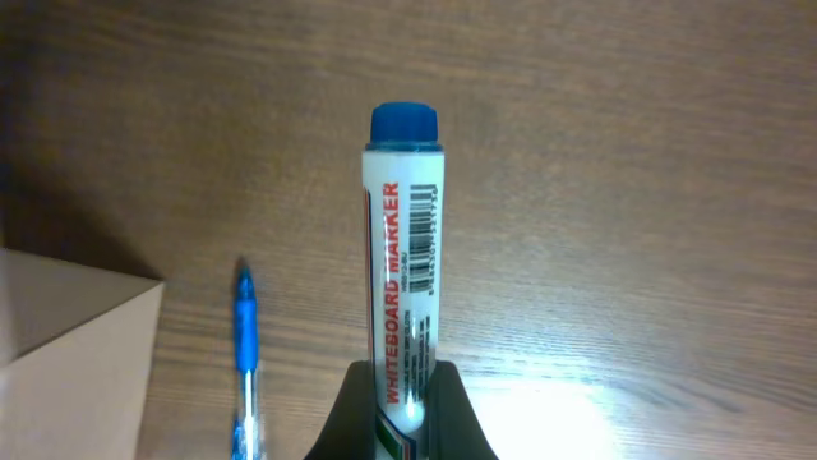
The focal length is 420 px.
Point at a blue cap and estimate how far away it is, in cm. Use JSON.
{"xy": [404, 120], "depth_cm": 7.5}
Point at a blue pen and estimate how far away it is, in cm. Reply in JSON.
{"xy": [248, 432], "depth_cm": 23.9}
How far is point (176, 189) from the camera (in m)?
0.219
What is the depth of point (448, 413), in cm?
6.8
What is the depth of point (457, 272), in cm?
23.7
